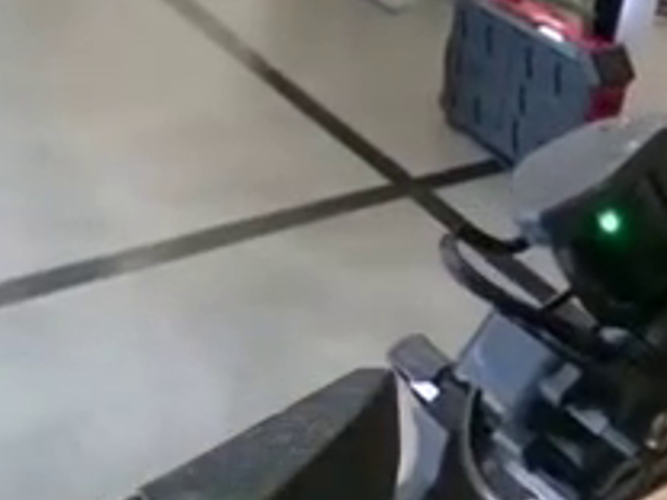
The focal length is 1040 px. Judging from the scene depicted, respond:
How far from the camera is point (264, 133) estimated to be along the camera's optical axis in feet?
9.834

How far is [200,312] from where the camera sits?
7.494 feet

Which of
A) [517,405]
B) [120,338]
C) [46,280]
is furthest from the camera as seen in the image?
[46,280]

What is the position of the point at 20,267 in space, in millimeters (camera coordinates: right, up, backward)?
(-633, -36, -2376)

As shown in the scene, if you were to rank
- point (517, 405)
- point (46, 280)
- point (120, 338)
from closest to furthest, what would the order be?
point (517, 405)
point (120, 338)
point (46, 280)

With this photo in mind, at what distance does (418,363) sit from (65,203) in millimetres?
2223

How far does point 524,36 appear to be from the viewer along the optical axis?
9.098 feet

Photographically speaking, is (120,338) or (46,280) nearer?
(120,338)

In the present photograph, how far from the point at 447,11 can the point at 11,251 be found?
2.067m

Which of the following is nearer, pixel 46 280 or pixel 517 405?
pixel 517 405

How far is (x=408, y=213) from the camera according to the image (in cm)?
269.4

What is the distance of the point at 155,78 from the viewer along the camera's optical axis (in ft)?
10.526

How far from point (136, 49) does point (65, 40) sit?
0.675ft

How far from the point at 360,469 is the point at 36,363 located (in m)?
2.100

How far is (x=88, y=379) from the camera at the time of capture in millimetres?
2087

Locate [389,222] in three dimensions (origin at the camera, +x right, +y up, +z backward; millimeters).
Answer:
(149, 68, -2642)

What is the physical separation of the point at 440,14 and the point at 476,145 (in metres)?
1.023

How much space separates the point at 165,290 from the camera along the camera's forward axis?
2.341 meters

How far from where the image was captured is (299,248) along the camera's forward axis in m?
2.526

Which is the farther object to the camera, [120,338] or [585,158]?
[120,338]

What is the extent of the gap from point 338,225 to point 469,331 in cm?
49.8

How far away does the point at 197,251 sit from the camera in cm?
248.1

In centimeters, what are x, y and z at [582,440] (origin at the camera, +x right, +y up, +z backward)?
(10.3, -8.0, -42.5)
